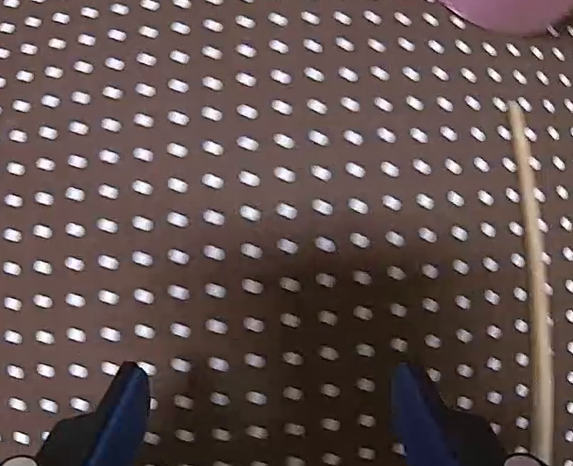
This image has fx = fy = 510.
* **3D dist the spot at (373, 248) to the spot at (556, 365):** 83 mm
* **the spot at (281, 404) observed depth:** 155 mm
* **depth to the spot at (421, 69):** 175 mm
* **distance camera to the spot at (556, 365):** 164 mm
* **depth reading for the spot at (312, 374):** 157 mm
